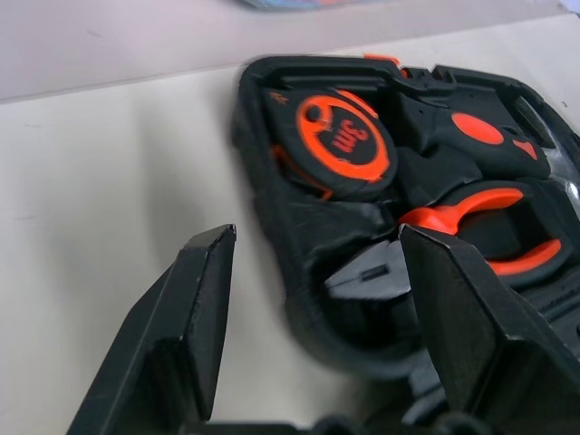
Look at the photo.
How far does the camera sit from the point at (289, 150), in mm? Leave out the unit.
140
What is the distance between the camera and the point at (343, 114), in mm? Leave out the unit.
158
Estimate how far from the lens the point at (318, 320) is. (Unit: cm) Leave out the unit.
11.0
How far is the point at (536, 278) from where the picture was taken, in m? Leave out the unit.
0.158
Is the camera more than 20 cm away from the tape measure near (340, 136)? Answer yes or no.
no
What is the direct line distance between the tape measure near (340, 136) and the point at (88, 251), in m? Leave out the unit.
0.104
